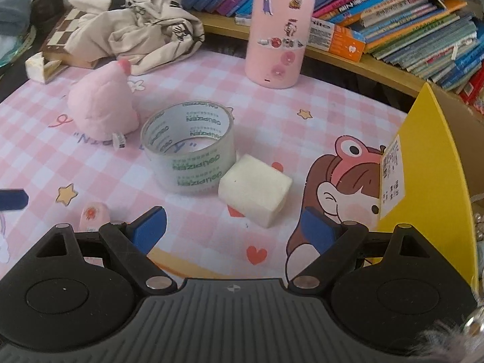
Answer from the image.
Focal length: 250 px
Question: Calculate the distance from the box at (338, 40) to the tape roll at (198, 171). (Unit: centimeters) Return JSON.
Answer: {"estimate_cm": 32.7}

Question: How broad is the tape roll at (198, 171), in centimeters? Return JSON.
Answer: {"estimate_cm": 7.2}

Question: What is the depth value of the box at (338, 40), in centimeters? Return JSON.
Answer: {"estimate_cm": 36.2}

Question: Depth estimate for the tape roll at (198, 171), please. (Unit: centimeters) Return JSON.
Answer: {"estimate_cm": 20.1}

